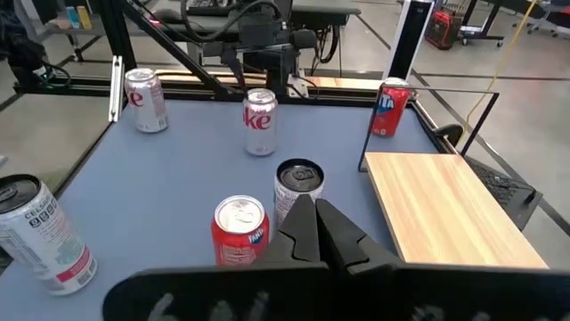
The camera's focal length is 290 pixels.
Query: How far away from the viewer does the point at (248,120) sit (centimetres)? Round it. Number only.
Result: 55
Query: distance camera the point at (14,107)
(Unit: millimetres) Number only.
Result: 2266
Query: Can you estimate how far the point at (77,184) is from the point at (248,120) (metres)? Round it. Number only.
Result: 0.32
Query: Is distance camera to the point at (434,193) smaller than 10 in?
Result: no
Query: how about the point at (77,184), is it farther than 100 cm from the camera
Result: no
